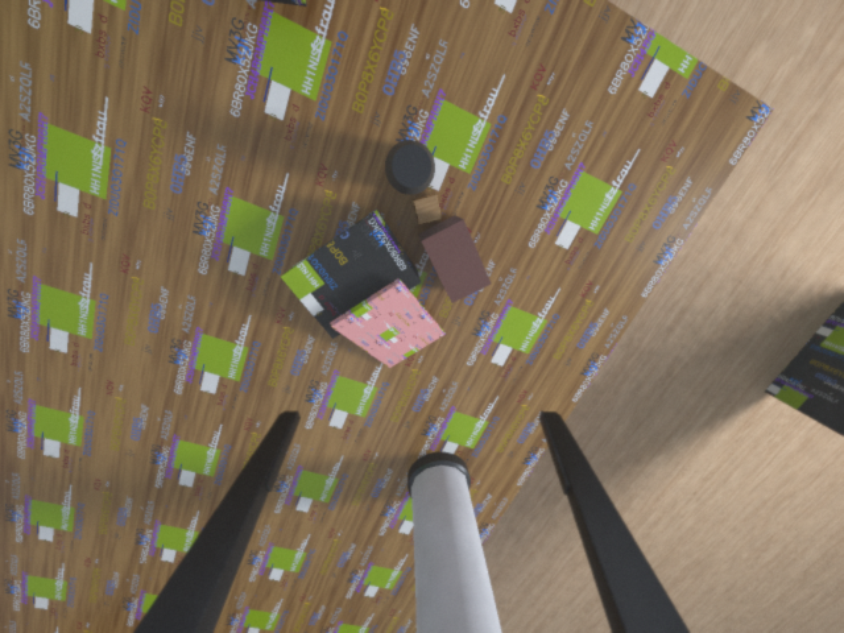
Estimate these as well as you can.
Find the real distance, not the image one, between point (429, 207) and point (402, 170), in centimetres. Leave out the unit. 8.2
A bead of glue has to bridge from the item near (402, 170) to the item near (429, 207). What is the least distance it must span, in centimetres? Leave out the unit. 0.7
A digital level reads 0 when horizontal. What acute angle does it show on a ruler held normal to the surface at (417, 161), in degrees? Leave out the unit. 90
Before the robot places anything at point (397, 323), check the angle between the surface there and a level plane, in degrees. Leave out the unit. 32
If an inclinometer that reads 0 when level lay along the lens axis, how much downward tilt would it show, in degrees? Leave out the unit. 68
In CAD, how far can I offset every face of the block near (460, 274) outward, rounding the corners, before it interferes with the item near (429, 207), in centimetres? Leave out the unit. 0.6
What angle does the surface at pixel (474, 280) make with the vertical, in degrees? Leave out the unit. 90
